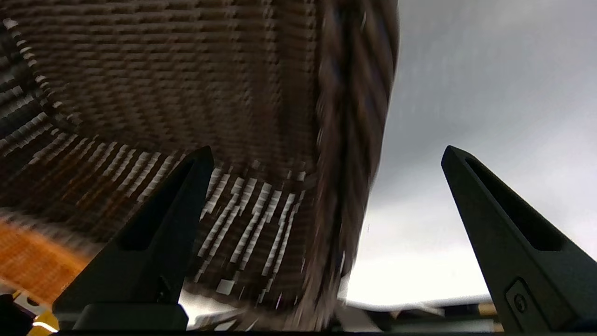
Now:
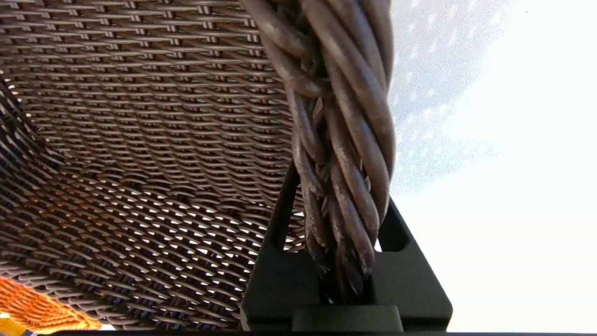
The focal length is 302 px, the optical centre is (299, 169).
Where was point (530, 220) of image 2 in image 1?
[539, 189]
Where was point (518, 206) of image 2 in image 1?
[526, 175]
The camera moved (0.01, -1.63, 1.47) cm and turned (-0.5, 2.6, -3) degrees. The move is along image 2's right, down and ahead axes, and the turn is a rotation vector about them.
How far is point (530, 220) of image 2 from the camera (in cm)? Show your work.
In image 1: (539, 189)
Lens distortion: small
Without the rotation = (539, 189) rotated by (0.5, -2.6, 3) degrees = (516, 197)
Disparity in y = 197 - 220 = -23 px
Pixels from centre = 197 - 169 = 28 px
Depth = (focal length · move down - pixels from centre · move ahead) / disparity = (302 · (-1.63) - 28 · 1.47) / (-23) = (-492.26 - 41.16) / (-23) = -533.42 / (-23) = 23.2 cm
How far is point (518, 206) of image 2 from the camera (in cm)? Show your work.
In image 1: (526, 175)
Lens distortion: small
Without the rotation = (526, 175) rotated by (0.5, -2.6, 3) degrees = (505, 183)
Disparity in y = 183 - 206 = -23 px
Pixels from centre = 183 - 169 = 14 px
Depth = (focal length · move down - pixels from centre · move ahead) / disparity = (302 · (-1.63) - 14 · 1.47) / (-23) = (-492.26 - 20.58) / (-23) = -512.84 / (-23) = 22.3 cm
